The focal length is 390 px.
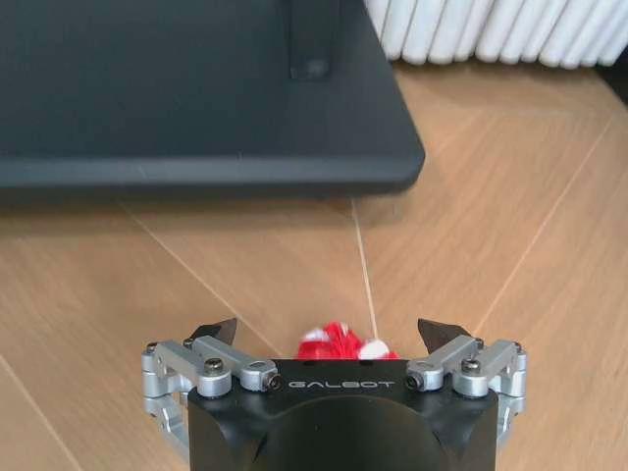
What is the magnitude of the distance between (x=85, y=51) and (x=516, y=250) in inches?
18.19

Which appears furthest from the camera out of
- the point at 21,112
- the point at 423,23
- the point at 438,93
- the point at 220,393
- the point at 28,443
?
the point at 438,93

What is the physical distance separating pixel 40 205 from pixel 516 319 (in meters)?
0.45

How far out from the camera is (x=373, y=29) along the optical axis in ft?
1.40

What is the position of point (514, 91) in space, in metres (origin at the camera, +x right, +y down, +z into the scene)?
(0.300, -0.214, 0.556)

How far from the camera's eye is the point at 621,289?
36.8 cm

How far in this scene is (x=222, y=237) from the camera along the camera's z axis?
0.36 metres

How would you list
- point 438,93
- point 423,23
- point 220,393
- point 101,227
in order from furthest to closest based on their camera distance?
point 438,93
point 423,23
point 101,227
point 220,393

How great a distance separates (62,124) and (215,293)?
7.16 inches

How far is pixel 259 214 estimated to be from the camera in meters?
0.38

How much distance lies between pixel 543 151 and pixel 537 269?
0.19 m

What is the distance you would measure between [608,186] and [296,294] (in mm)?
405

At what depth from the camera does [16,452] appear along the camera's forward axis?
9.63 inches

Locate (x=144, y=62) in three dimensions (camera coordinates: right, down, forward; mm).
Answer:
(-155, -166, 359)

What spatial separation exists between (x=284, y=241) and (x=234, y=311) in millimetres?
82

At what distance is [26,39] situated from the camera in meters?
0.36

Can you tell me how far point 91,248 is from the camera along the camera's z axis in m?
0.34

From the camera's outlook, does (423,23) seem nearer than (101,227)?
No

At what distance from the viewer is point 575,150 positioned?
1.604 ft

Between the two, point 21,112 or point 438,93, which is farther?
point 438,93

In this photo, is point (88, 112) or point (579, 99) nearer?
point (88, 112)

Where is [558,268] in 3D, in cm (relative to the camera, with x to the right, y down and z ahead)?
(24.6, 3.0, 37.6)

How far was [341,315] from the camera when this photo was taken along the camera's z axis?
12.72 inches
